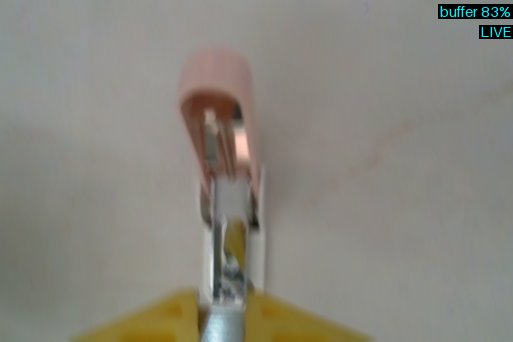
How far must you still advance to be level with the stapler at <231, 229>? 53mm.
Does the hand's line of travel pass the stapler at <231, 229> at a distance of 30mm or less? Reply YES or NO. YES.
